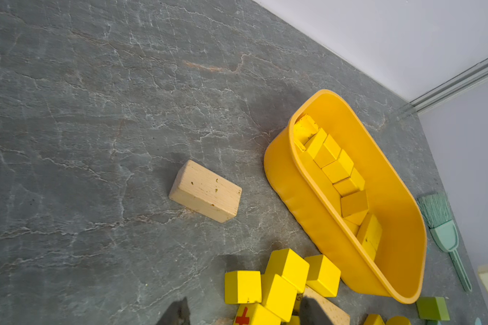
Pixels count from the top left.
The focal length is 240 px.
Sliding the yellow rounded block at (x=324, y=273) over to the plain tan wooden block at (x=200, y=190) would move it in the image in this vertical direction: up.
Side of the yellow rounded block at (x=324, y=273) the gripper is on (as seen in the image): left
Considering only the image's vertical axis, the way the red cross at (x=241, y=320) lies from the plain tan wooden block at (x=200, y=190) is down.
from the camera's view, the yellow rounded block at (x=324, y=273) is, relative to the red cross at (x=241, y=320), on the right.
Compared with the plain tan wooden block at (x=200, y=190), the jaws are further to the right in the image.
